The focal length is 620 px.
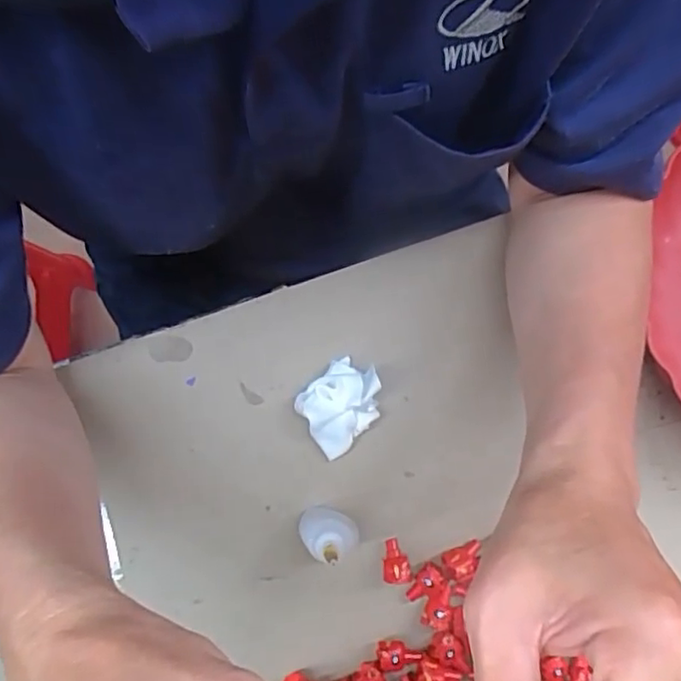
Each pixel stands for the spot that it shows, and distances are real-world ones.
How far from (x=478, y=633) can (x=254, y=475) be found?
0.227 meters

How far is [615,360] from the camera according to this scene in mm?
258

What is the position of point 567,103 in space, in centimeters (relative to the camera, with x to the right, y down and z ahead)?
(10.2, -10.7, 27.6)

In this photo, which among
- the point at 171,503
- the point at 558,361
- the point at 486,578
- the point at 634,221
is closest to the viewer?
the point at 486,578

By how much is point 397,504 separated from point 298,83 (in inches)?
9.93

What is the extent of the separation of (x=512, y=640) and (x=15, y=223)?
277 millimetres

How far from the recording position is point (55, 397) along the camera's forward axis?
350 mm

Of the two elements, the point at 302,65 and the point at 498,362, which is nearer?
the point at 302,65

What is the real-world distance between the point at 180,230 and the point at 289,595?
0.739 ft

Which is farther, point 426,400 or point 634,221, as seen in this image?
point 426,400

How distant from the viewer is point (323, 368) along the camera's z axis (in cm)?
40.2

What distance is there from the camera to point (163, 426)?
390mm

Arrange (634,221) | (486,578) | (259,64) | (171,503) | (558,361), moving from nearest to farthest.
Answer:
(486,578), (259,64), (558,361), (634,221), (171,503)

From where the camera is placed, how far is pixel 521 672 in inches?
6.91

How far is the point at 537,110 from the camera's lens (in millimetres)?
277

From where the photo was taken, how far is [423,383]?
0.400 meters

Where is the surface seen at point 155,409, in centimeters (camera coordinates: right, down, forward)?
(-11.7, 4.3, 39.2)

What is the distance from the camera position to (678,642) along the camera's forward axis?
5.99 inches

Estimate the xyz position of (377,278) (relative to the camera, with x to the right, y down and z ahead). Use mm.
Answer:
(25, -41, 413)

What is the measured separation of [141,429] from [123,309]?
0.182 metres

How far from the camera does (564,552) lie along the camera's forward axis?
0.606 feet

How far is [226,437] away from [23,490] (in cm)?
15.0
